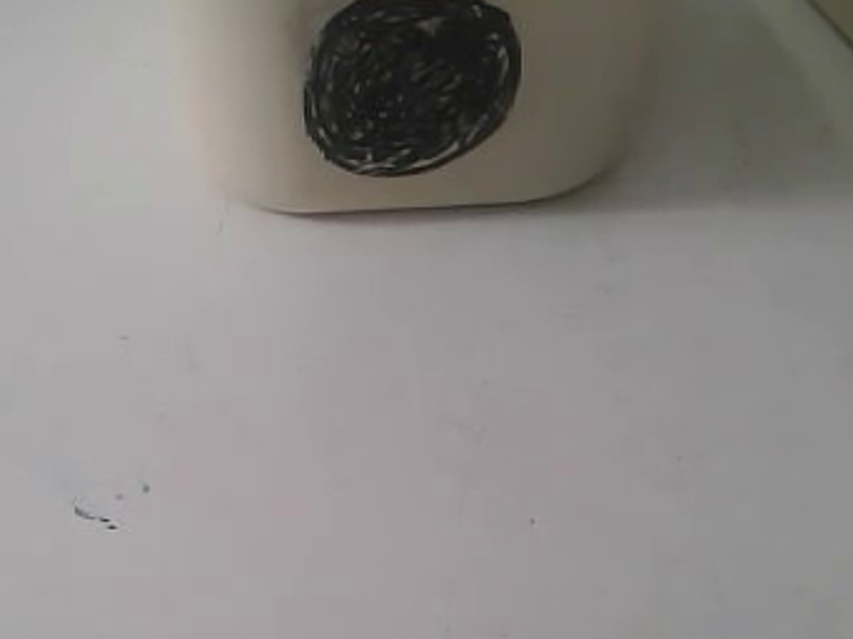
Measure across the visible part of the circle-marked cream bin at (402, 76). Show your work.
True span ≈ 15.1 cm
Opposite edges: (185, 74), (644, 74)
Span in the image = 644 - 185 = 459 px
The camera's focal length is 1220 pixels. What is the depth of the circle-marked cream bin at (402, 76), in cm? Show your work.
Distance from the camera = focal length × true span / span in the image = 1220 × 15.1 / 459 = 40.1 cm
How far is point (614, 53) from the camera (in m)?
0.391
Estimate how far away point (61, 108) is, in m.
0.496
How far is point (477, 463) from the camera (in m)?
0.334
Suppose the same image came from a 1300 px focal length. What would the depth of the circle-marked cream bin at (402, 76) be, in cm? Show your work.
Distance from the camera = focal length × true span / span in the image = 1300 × 15.1 / 459 = 42.8 cm
